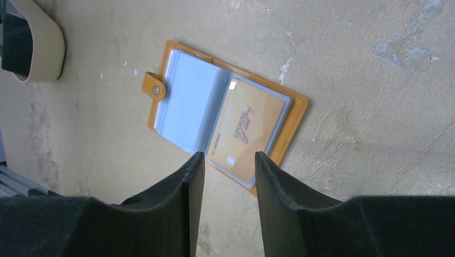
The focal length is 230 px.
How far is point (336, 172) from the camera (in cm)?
19.0
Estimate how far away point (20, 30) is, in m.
0.321
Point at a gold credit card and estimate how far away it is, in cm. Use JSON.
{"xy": [251, 108], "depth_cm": 20.6}
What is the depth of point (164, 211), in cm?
6.0
